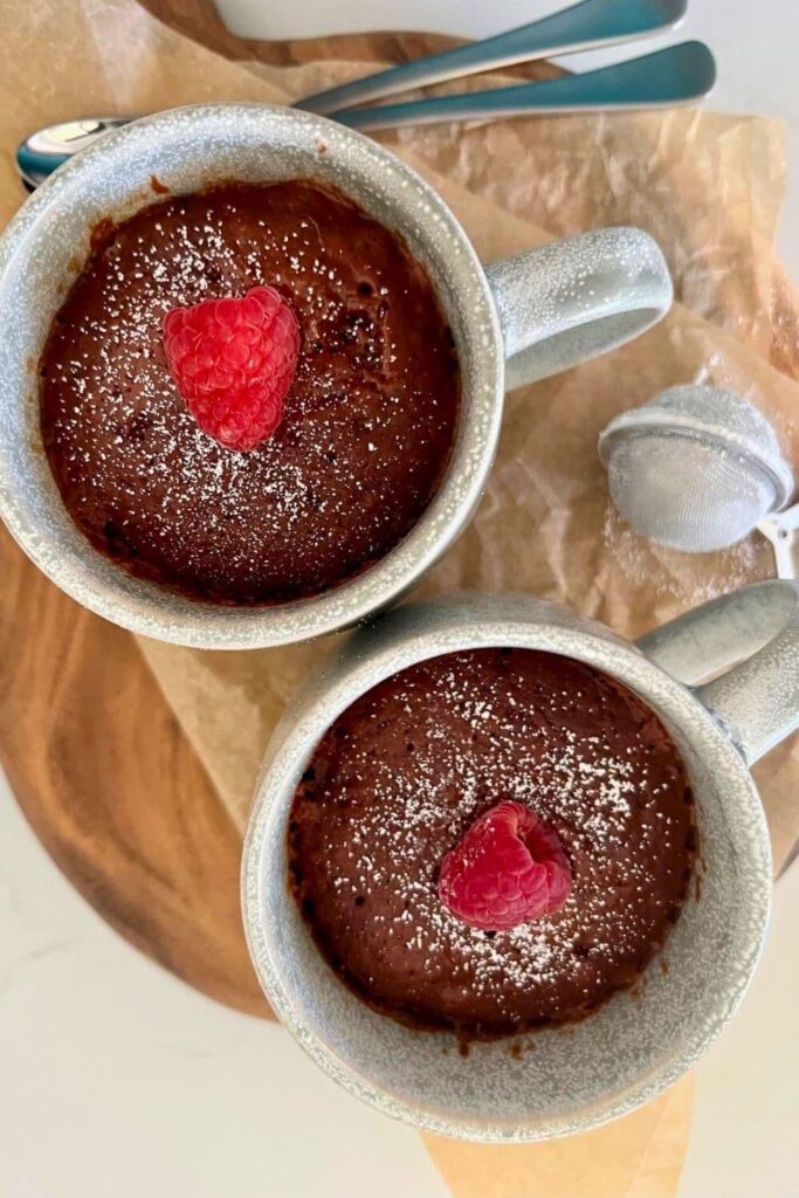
Of the mug handle at (577, 298) and the metal spoon at (491, 104), the camera is closer to the mug handle.
Side to side, the width of the chocolate mug cake at (325, 420) is about 80 mm.
At full length, the metal spoon at (491, 104) measures close to 150 mm.
For the raspberry at (234, 363), the width is 23 mm.
